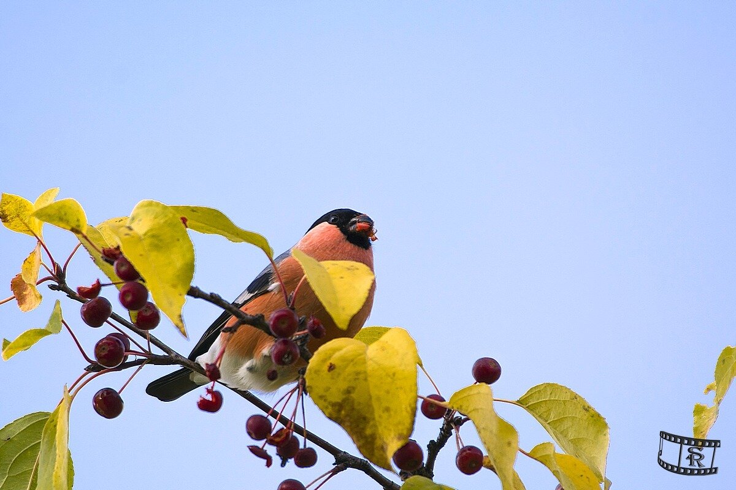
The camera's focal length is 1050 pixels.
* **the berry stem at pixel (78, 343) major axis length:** 2.3 centimetres
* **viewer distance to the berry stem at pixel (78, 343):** 44.6 centimetres
